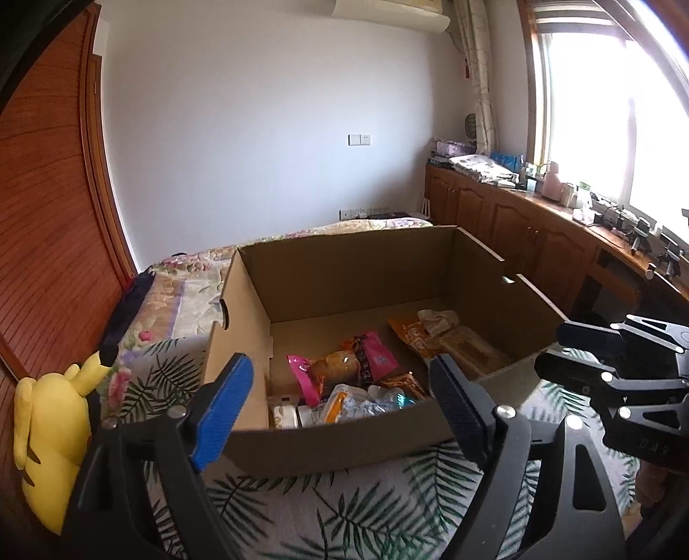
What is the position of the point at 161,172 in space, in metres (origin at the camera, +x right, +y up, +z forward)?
(-1.306, 0.822, 1.442)

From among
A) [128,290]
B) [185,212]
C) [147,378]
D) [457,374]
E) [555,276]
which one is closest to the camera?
[457,374]

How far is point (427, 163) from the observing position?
1971 mm

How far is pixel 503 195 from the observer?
50.98 inches

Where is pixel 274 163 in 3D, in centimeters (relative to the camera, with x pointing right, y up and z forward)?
(-48.5, 87.5, 169.3)

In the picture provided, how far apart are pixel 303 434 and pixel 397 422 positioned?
5.7 centimetres

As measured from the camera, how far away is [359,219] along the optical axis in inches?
83.20

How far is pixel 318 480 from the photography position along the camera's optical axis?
0.19m

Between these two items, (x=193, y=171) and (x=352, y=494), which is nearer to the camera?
(x=352, y=494)

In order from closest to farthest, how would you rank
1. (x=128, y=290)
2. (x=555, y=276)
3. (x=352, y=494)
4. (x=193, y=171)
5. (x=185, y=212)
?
(x=352, y=494)
(x=128, y=290)
(x=555, y=276)
(x=193, y=171)
(x=185, y=212)

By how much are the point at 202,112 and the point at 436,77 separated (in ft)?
5.95

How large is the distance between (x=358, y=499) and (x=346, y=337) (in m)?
0.21

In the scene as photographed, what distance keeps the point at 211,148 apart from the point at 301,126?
0.65 metres

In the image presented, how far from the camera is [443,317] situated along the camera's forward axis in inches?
13.88

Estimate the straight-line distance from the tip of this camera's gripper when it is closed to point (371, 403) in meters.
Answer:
0.14

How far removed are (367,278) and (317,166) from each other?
1.69 meters

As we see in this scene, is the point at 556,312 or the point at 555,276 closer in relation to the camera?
the point at 556,312

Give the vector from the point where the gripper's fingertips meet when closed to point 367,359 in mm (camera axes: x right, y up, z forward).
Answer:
(27, -46, 153)

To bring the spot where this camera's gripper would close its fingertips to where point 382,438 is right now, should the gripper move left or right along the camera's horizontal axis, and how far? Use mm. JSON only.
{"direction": "right", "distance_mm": 27}

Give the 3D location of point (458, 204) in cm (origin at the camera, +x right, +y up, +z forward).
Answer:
(84.4, 59.6, 174.1)

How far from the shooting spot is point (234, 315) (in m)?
0.24

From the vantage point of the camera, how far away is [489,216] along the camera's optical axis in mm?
1457

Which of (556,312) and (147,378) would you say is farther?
(147,378)

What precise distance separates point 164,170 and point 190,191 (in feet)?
0.91

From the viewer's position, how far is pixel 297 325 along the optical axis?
368 millimetres

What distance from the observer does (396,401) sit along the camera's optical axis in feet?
0.76

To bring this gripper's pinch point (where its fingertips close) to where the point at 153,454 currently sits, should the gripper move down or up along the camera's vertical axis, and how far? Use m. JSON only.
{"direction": "down", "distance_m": 0.018}
